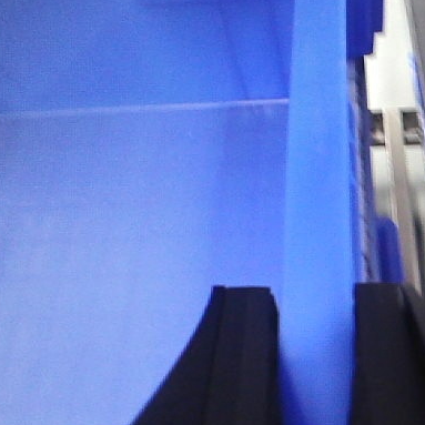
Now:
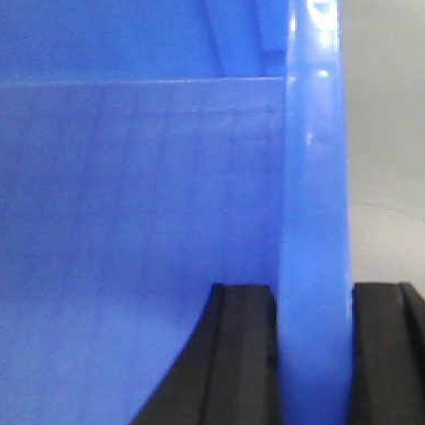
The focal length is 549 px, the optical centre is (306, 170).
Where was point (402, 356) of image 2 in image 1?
on the gripper
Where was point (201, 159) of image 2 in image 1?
[253, 223]
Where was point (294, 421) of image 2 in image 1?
moved
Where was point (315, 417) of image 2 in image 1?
moved
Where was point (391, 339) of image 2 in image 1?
on the gripper
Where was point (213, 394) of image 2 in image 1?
on the gripper
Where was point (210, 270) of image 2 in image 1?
hidden
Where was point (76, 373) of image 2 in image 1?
out of view
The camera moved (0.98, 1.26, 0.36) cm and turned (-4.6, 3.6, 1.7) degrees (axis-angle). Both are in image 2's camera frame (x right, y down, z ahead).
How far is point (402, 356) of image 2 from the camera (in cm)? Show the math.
Same point in image 1: it moves with the camera, so can't triangulate
Depth ≈ 9.3 cm
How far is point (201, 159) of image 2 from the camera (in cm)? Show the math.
Same point in image 1: (253, 223)
Lens distortion: small
Without the rotation = (253, 223) rotated by (4.6, -3.6, -1.7) degrees = (219, 181)
Shift in y = 181 - 159 = 22 px
Pixels from centre = 181 - 170 = 11 px
Depth = (focal length * move down - pixels from centre * move ahead) / shift = (549 * 1.26 - 11 * 0.36) / 22 = (691.74 - 3.96) / 22 = 687.78 / 22 = 31.3 cm
